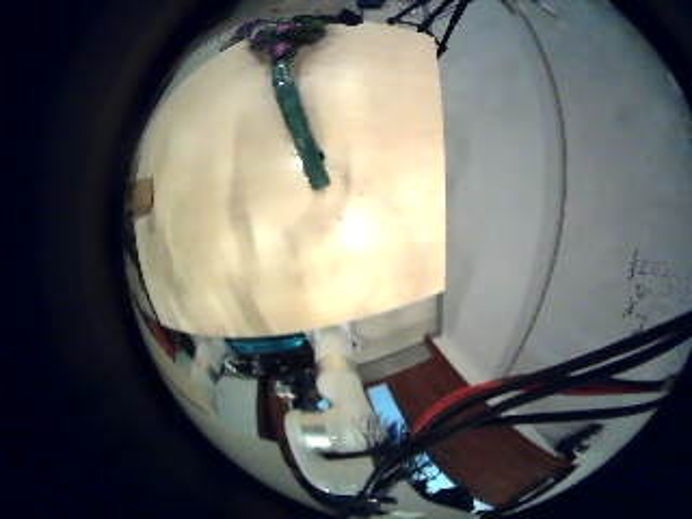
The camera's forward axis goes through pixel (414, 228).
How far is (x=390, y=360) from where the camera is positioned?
4.582 ft

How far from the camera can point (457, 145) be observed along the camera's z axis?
91.8 cm

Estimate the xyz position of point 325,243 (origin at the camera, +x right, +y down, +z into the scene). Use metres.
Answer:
(-0.182, 0.030, 0.302)

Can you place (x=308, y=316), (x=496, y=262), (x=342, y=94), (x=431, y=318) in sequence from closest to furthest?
(x=342, y=94) < (x=308, y=316) < (x=496, y=262) < (x=431, y=318)

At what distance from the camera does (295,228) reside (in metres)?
0.27

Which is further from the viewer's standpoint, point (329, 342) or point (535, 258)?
point (535, 258)

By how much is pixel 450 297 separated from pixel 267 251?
4.332 ft

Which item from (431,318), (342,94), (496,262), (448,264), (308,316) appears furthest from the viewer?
(431,318)

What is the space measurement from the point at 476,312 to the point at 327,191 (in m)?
1.18

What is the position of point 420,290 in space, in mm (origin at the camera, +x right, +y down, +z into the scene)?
(14, 176, 439)

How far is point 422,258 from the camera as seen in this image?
1.375 feet

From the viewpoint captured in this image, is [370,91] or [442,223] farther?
[442,223]

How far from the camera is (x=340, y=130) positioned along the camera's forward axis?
26.8 centimetres

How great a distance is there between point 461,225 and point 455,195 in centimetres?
20.4

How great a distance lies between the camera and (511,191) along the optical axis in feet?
2.25

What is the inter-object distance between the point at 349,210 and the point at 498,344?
1.22m

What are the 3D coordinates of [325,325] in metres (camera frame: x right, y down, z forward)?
(-0.222, 0.238, 0.329)

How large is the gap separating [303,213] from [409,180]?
0.761ft

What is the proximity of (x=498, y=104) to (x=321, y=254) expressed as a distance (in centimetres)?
92.8

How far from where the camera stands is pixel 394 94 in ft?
0.96

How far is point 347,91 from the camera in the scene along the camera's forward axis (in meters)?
0.25

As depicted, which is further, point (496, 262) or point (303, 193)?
point (496, 262)

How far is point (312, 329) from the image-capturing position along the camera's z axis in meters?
0.33
